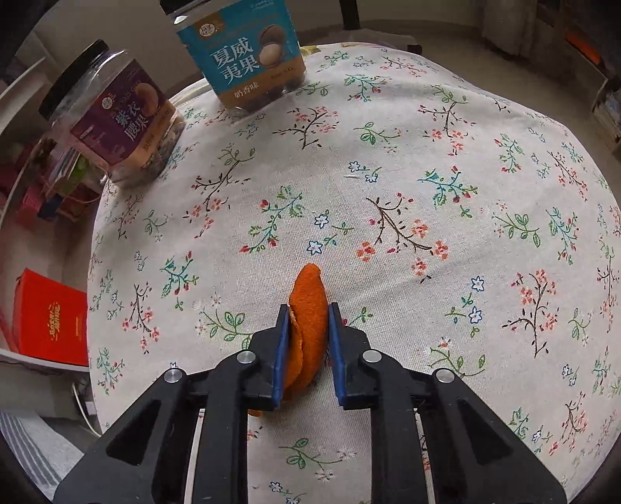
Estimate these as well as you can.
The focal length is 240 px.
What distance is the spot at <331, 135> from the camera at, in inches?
6.6
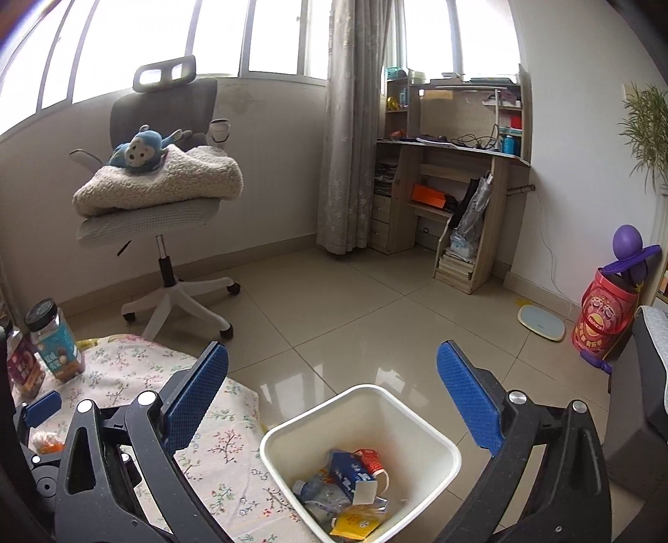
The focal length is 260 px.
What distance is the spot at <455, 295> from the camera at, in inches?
47.0
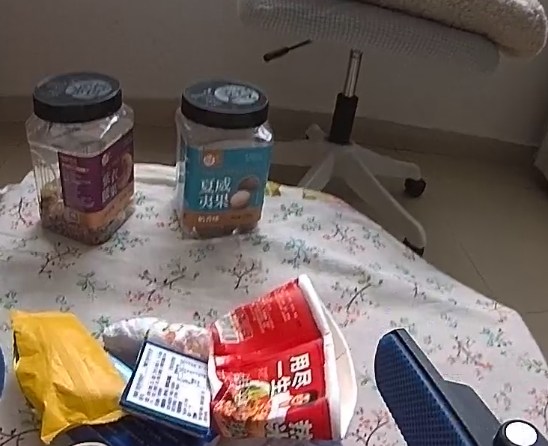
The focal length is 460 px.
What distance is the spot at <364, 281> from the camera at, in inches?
19.7
